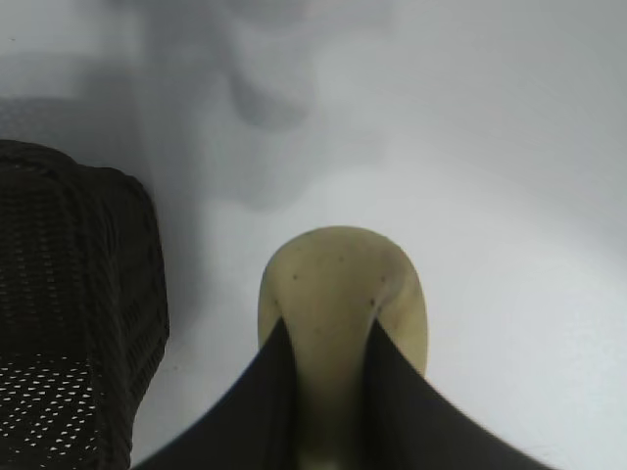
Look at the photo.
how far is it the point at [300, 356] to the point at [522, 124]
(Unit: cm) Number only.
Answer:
23.1
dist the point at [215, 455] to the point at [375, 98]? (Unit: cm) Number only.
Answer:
25.0
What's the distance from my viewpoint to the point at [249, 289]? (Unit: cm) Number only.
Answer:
32.3
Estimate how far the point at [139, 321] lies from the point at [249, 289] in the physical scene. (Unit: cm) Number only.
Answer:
7.0
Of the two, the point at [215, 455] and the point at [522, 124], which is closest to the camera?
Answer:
point at [215, 455]
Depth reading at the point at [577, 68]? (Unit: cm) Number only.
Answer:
27.0
